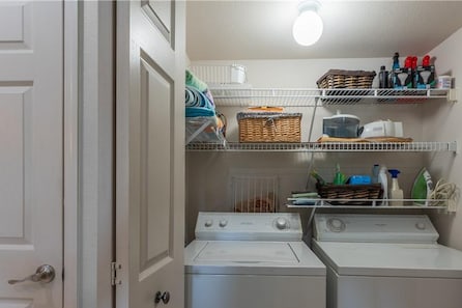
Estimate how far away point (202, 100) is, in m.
1.38
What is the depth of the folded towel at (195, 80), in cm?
139.6
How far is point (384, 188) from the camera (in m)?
1.96
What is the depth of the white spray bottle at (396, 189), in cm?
197.4
